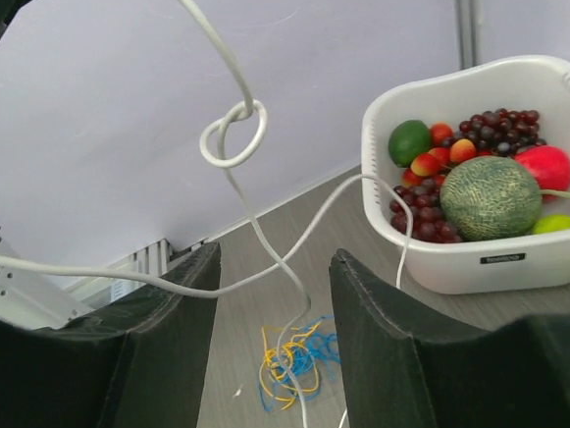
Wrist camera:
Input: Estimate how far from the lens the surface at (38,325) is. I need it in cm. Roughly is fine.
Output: 43 cm
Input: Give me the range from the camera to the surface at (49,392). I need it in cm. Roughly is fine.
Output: 5 cm
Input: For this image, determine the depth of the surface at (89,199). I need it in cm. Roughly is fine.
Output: 73 cm
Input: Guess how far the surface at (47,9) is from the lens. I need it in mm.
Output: 527 mm
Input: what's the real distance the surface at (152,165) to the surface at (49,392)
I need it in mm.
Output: 721 mm
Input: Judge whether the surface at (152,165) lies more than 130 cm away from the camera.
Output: nope
